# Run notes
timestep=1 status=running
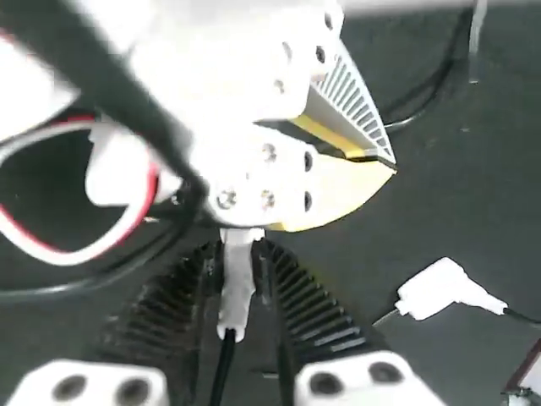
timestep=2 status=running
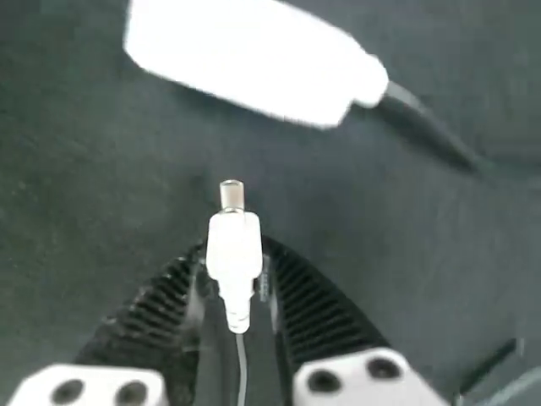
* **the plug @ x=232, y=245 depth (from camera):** 4.4 inches
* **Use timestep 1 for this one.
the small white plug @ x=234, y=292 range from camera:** 5.1 inches
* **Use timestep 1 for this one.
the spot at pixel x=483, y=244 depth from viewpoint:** 13.2 inches
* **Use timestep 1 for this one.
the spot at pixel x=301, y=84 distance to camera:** 4.0 inches
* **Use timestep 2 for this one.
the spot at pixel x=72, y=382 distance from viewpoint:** 2.9 inches
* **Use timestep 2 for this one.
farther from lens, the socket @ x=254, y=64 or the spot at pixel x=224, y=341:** The spot at pixel x=224, y=341
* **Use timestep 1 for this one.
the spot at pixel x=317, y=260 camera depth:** 11.5 inches
